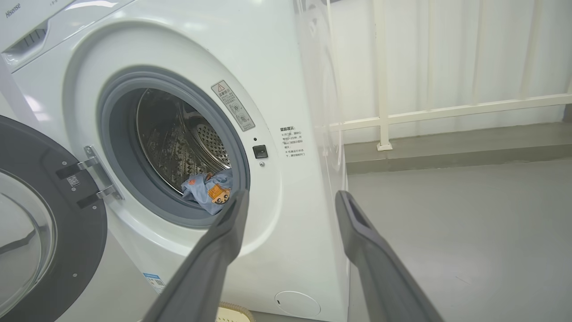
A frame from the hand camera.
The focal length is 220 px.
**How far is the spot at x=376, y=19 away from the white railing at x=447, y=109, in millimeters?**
496 millimeters

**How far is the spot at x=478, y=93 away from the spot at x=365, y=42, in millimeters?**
530 millimeters

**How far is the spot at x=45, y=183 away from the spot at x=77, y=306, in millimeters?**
641 millimeters

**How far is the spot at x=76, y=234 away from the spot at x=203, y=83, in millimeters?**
408 millimeters

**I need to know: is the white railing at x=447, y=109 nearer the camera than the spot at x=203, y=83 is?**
nope

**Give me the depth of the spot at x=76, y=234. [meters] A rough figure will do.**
0.42 meters

